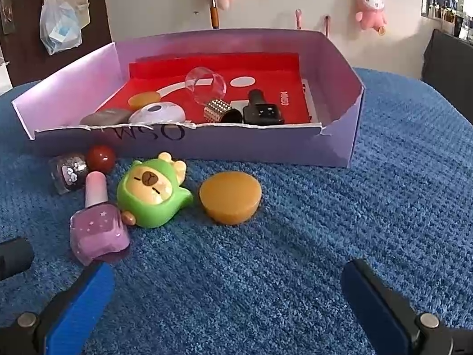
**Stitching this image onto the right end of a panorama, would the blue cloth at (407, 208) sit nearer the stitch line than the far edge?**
no

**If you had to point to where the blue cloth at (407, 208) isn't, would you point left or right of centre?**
left

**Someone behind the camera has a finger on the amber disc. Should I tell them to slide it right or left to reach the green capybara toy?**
left

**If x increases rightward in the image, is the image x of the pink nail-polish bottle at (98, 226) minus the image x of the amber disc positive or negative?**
negative

